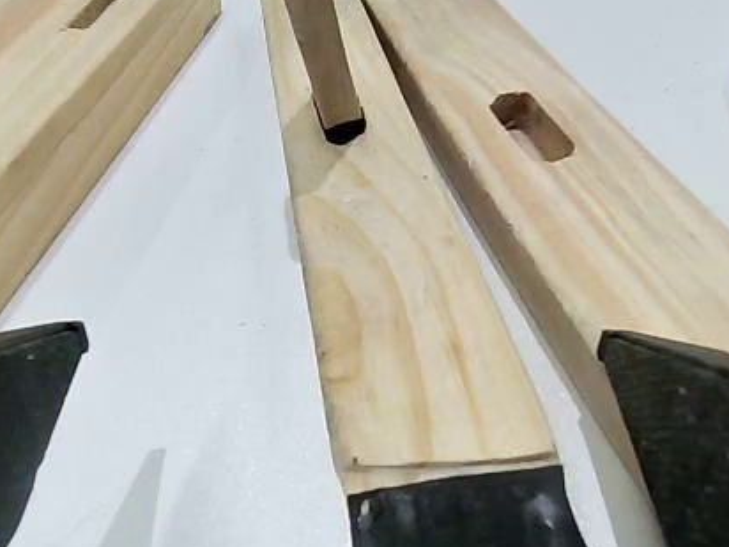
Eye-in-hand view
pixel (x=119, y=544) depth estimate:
0.099 m
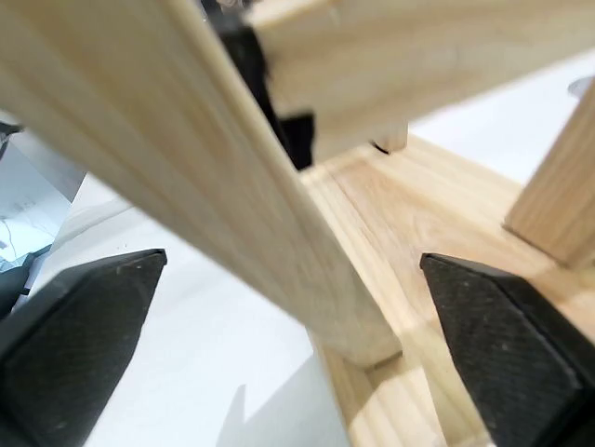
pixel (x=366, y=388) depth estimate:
0.120 m
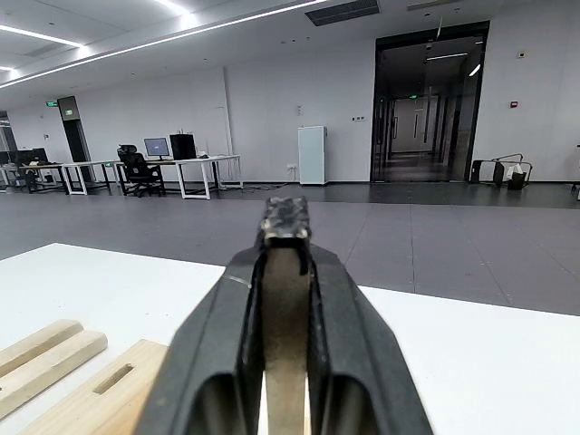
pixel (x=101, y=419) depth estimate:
0.210 m
